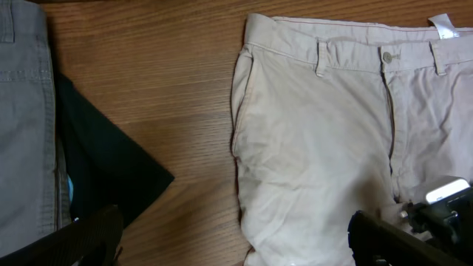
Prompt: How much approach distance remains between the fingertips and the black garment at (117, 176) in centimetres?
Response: 17.7

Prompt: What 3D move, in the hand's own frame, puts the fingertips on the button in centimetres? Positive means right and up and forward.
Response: (+23.0, +1.9, +31.3)

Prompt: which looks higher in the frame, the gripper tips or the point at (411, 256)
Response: the gripper tips

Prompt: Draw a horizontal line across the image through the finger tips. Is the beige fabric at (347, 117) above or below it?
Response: above

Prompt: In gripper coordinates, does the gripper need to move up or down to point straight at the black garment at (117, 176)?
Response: down

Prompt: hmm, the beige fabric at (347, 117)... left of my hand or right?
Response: right

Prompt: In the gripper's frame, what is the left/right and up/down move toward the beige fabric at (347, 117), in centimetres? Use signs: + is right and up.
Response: (+16.3, -6.2)

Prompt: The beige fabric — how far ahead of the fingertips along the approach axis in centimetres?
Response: 25.9

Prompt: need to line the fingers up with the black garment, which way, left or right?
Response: left

